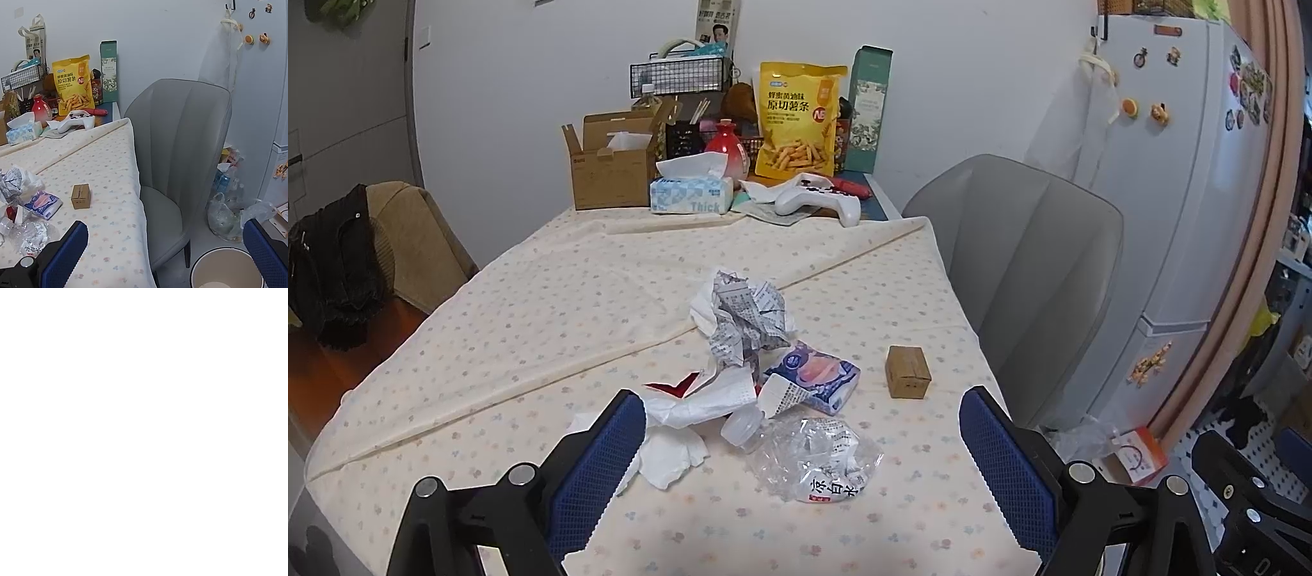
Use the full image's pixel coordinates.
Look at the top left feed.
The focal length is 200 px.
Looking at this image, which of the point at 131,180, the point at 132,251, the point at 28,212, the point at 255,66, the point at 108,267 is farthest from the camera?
the point at 255,66

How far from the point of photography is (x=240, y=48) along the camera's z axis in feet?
3.08

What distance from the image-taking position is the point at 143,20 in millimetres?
988

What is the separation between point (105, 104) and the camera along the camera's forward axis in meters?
1.06

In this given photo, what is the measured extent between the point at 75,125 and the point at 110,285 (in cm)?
65.9

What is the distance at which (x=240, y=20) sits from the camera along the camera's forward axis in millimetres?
907

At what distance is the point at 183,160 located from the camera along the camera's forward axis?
688 mm

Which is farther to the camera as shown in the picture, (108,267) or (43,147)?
(43,147)

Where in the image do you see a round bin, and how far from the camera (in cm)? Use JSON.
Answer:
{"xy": [227, 280], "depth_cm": 58.9}

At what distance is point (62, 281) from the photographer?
0.07m

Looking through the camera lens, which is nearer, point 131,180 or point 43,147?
point 131,180

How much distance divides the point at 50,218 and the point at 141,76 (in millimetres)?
983

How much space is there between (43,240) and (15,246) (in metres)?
0.07

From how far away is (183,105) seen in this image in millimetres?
710

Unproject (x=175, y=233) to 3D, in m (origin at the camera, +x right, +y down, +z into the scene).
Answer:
(0.104, 0.307, 0.618)

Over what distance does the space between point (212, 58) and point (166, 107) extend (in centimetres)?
63.4

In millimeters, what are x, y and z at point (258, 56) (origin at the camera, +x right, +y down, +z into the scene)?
(596, -497, 851)

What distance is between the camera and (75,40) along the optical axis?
0.98 m

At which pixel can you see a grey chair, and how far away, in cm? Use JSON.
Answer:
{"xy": [180, 143], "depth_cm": 70.2}
